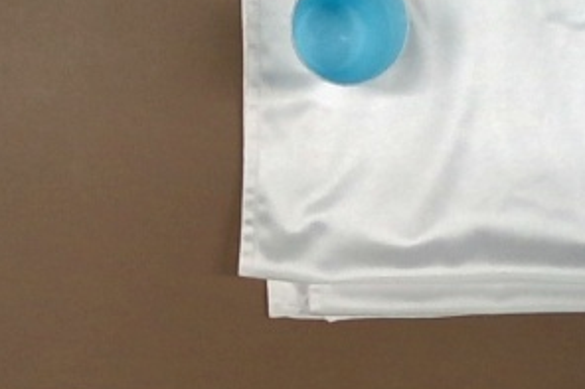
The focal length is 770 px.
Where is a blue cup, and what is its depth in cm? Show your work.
Position in the image: (348, 14)
Endpoints: (293, 25), (408, 25)
Size in the image = 408 - 293 = 115 px
Physical size ≈ 7.3 cm
Depth = focal length · physical size / size in the image = 770 · 7.3 / 115 = 48.9 cm
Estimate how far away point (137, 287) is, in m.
0.61
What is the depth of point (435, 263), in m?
0.59
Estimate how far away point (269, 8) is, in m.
0.57
